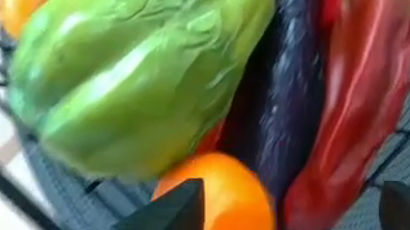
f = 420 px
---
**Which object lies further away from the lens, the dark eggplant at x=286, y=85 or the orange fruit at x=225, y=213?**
dark eggplant

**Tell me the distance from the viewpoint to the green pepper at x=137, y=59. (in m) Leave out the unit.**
0.117

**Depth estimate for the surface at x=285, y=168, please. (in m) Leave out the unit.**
0.156

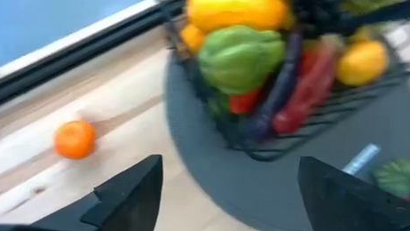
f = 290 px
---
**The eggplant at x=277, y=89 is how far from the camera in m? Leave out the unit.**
0.297

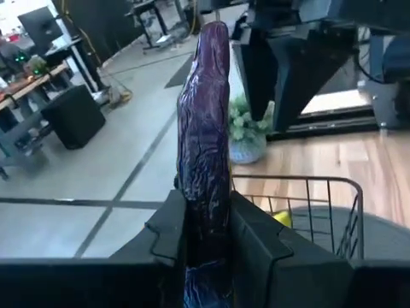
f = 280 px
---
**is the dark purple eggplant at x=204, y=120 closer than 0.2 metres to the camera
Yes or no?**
Yes.

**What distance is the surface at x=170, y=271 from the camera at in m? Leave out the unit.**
0.048

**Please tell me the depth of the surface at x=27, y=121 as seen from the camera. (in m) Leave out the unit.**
3.137

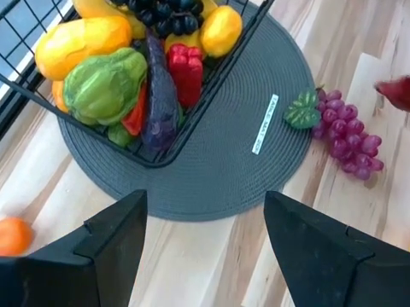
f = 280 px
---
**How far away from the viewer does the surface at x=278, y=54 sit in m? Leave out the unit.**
0.437

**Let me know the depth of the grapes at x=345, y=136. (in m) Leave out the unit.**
0.369

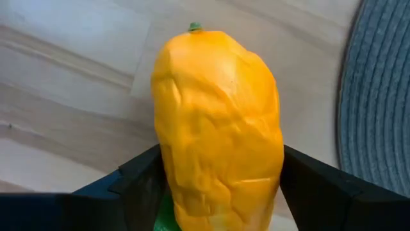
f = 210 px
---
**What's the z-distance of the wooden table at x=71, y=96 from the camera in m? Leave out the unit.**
0.124

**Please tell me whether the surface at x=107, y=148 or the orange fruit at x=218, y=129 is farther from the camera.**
surface at x=107, y=148

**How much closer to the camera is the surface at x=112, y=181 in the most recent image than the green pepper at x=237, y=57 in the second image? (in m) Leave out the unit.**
0.193

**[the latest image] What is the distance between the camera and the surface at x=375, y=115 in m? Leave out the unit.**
0.128

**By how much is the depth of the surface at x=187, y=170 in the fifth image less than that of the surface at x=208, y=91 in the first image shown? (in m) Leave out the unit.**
0.055

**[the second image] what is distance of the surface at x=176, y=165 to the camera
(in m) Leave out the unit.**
0.348

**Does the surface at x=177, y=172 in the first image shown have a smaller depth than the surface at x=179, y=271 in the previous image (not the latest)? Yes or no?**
Yes.

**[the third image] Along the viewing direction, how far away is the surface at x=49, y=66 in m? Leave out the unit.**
3.547

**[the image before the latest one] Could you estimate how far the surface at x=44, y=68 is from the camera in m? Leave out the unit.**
0.284

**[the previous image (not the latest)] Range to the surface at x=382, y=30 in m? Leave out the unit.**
0.482

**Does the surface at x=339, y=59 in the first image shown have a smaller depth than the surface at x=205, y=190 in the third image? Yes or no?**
No.

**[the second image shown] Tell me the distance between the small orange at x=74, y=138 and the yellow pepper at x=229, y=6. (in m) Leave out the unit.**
0.219

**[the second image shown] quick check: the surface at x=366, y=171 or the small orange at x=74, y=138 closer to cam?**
small orange at x=74, y=138

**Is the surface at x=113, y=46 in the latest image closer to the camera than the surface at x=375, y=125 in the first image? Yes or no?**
Yes.

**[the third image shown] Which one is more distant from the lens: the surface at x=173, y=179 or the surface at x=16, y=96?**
surface at x=16, y=96

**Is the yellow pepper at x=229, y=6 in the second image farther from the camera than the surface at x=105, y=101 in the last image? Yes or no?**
Yes.

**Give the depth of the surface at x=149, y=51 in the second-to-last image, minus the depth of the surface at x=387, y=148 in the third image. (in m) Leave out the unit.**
-0.199

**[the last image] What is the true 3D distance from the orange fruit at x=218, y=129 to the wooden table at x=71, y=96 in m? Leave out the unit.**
0.100

